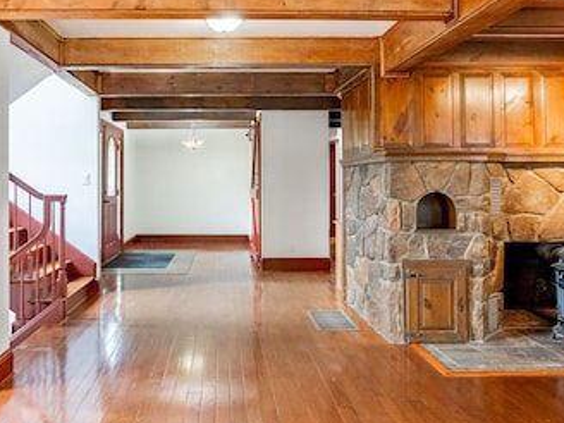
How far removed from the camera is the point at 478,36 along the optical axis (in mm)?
4204

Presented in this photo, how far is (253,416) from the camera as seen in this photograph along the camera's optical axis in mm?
3318

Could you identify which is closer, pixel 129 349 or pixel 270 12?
pixel 270 12

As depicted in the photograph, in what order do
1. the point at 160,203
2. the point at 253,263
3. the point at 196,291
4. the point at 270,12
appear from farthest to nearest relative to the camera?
the point at 160,203 > the point at 253,263 > the point at 196,291 > the point at 270,12

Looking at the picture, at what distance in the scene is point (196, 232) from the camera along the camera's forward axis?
12138mm

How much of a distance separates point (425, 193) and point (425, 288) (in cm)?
75

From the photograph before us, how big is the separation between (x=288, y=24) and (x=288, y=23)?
55 mm

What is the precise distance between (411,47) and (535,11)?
82 centimetres

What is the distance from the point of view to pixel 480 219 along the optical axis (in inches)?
194

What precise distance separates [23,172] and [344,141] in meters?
3.80

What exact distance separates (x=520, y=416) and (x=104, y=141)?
6.55m

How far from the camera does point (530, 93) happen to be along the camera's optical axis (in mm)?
4989

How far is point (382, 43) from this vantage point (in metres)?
4.73

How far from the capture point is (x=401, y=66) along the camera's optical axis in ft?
14.8

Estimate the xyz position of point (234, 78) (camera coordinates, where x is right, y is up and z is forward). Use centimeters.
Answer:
(-53, 148, 648)

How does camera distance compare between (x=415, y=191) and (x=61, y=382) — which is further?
(x=415, y=191)

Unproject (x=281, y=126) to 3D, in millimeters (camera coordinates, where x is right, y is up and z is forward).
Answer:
(-23, 1201, 8302)

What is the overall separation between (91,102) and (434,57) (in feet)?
13.0

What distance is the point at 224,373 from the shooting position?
4030 mm

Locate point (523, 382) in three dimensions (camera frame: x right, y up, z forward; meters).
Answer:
(1.54, -1.08, 4.06)

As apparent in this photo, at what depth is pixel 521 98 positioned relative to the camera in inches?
196

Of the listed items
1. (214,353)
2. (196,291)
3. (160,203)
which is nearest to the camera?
(214,353)
